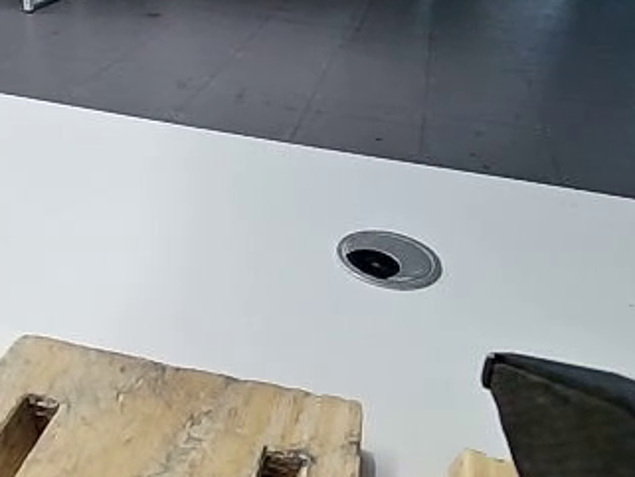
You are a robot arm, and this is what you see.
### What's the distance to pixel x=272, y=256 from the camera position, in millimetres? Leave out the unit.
337

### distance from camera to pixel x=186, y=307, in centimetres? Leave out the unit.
28.9

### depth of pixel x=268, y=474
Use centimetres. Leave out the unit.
19.2

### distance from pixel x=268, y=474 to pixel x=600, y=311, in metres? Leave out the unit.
0.219

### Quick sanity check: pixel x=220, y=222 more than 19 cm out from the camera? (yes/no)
Yes.

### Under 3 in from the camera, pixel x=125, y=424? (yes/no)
No.

